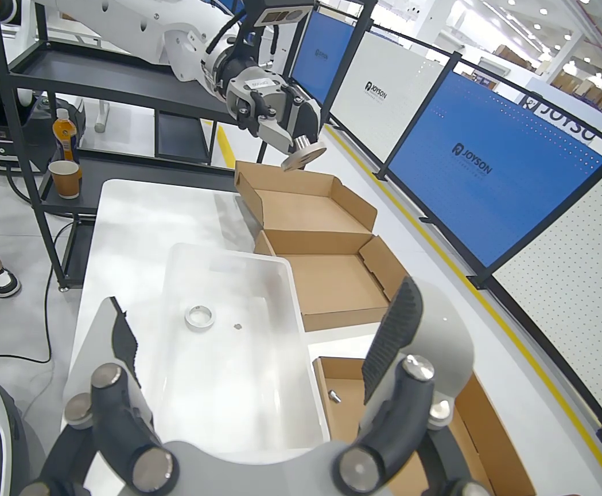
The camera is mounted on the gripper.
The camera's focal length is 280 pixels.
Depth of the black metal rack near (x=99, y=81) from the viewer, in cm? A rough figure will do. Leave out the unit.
61
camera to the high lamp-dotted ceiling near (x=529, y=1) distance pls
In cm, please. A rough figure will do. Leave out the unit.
285
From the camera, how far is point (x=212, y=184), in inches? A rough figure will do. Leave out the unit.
40
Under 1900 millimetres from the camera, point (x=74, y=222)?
Yes.
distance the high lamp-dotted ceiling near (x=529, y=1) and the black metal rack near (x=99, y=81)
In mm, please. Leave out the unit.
4128
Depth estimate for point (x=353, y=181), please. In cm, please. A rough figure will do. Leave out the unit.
235
